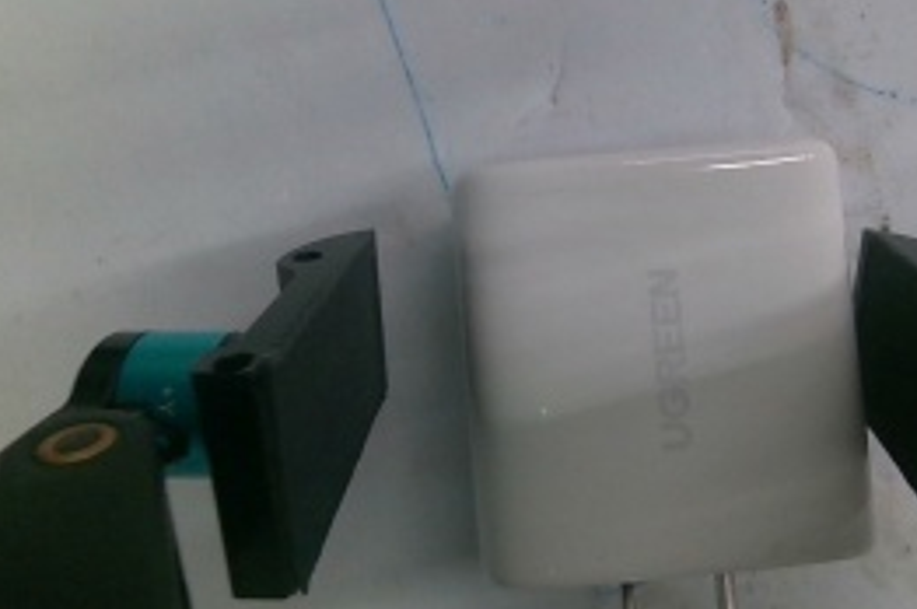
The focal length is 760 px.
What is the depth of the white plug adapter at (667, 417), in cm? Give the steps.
Real size ~ 4.8 cm
Endpoints: (649, 155), (678, 574)
Size in pixels = sqrt((678 - 649)**2 + (574 - 155)**2) = 420 px
Depth = focal length * real size / size in pixels = 760 * 4.8 / 420 = 8.7 cm
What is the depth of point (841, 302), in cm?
8.9
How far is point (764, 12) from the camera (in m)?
0.118
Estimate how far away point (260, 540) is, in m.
0.071
